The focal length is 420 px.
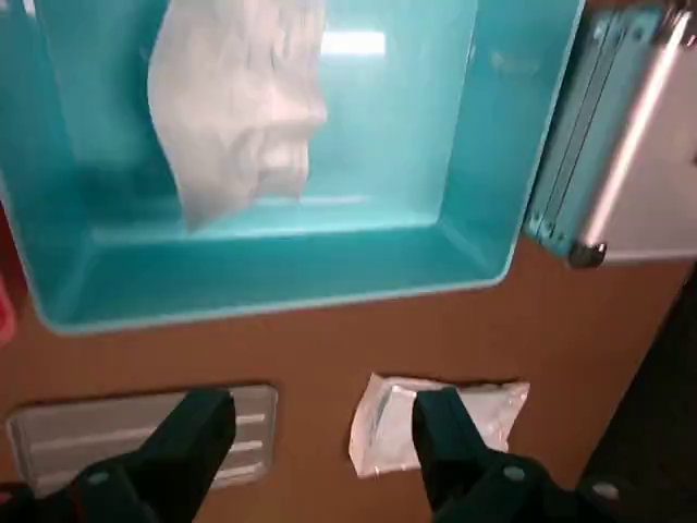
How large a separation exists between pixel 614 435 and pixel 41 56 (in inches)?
36.64

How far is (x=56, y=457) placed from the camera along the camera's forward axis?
1.317 ft

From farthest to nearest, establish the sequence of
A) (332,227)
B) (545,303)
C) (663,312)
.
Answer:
1. (663,312)
2. (545,303)
3. (332,227)

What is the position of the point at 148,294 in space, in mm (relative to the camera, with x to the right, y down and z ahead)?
(-135, 19, 279)

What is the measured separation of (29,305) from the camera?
0.33 m

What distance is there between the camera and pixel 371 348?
46.6cm

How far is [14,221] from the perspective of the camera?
21.2cm

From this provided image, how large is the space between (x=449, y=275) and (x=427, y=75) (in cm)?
16.2

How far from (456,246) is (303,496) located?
0.40 m

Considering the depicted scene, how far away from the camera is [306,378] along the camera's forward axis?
0.46 meters

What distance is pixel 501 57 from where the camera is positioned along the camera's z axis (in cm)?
31.0

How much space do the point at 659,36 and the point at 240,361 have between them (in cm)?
40.0

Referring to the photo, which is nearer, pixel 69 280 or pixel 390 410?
pixel 69 280

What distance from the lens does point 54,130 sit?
0.26 m

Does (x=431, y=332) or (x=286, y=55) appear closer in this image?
(x=286, y=55)

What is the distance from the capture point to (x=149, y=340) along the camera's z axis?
1.234 ft

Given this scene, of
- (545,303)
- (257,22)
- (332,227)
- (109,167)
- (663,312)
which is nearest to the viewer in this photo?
(257,22)

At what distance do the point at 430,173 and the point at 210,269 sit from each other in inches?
8.23

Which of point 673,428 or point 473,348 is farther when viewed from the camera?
point 673,428

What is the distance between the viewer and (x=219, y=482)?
0.49m

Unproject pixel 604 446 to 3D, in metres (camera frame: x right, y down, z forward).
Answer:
(0.465, 0.331, 0.767)

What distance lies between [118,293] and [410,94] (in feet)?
0.87

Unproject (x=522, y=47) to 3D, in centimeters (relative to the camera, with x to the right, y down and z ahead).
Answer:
(11.9, -15.3, 29.1)
